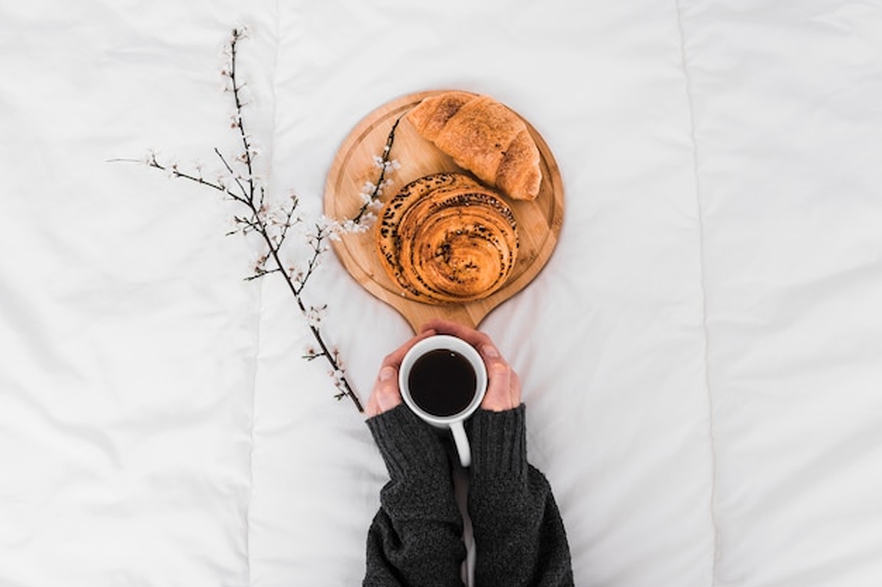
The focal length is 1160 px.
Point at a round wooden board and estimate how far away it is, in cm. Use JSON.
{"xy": [412, 169], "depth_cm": 115.8}
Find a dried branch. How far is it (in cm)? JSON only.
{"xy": [269, 225], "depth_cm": 117.5}
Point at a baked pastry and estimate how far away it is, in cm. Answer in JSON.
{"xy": [447, 240], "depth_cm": 107.0}
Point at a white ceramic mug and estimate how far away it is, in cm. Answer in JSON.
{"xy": [444, 384], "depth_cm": 108.4}
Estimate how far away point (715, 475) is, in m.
1.16
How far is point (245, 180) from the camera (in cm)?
118.4
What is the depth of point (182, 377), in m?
1.18
